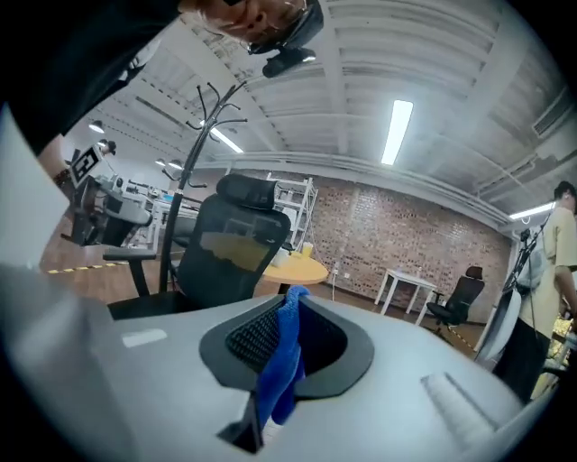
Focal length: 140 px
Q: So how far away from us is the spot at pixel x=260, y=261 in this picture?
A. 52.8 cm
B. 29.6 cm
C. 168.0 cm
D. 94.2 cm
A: A. 52.8 cm
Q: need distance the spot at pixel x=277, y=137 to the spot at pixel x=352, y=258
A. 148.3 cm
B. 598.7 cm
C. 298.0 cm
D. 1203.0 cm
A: C. 298.0 cm
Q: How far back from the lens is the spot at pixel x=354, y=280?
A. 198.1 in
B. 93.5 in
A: B. 93.5 in
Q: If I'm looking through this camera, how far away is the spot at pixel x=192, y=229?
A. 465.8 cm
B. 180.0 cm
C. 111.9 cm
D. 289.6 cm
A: C. 111.9 cm
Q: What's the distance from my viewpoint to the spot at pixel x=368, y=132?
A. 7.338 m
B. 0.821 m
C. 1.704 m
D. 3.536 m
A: C. 1.704 m
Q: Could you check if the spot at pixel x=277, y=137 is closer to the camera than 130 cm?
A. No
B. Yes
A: A. No
